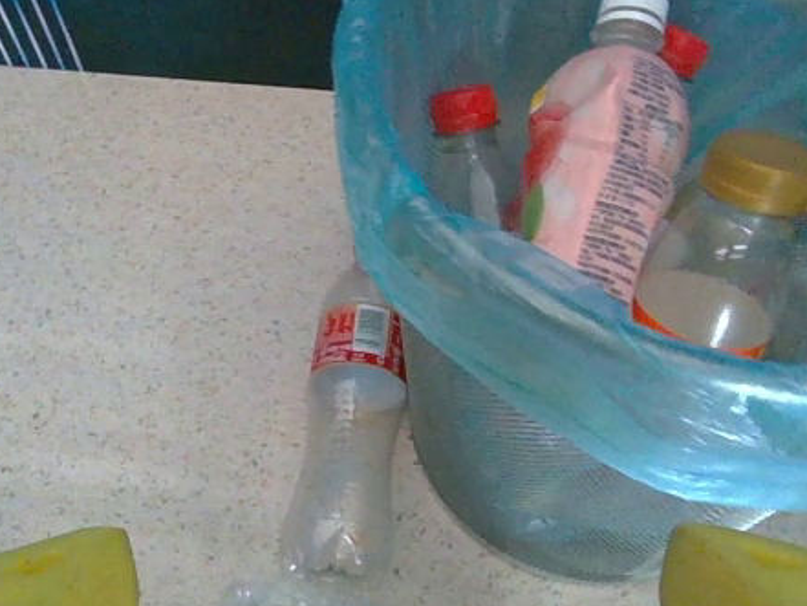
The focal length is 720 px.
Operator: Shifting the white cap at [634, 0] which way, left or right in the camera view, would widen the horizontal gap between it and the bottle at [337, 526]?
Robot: Right
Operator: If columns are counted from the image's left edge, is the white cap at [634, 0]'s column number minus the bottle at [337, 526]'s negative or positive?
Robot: Positive
